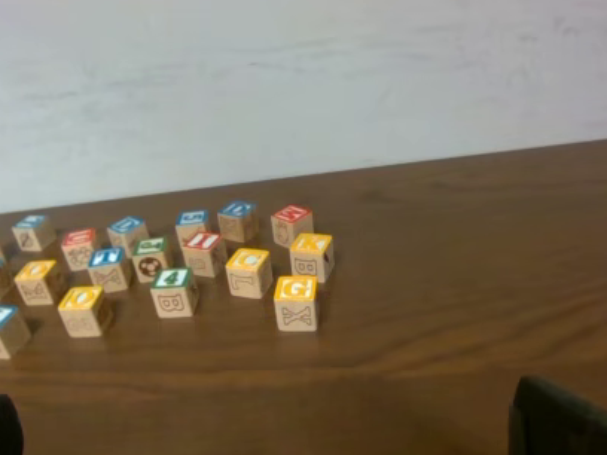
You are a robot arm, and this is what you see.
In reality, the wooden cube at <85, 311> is 3.9 cm wide.
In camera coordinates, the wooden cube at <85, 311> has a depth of 38.1 cm.
